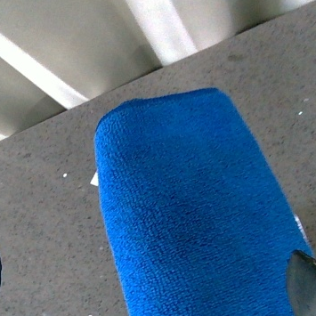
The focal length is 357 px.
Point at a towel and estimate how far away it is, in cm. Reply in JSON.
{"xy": [197, 247], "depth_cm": 19.1}
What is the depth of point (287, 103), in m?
0.34
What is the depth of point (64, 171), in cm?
44.2
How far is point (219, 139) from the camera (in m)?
0.23
